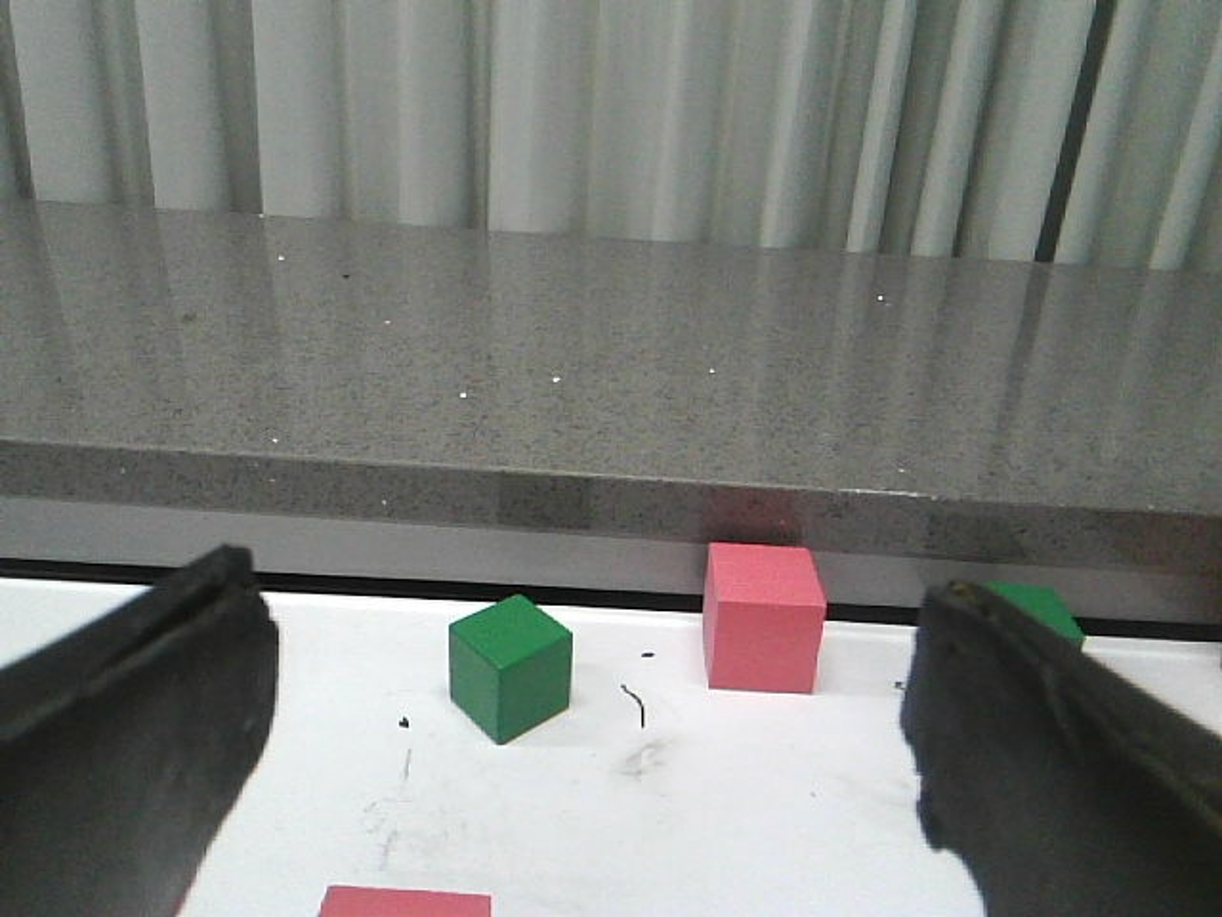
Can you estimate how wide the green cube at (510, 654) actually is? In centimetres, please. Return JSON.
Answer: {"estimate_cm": 7.4}
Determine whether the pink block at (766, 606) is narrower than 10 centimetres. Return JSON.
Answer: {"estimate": true}
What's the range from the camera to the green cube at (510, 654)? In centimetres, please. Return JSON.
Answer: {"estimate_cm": 47.5}
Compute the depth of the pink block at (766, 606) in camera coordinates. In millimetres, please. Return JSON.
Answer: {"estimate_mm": 509}
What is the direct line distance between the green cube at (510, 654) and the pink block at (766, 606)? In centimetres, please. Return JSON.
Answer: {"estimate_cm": 14.0}
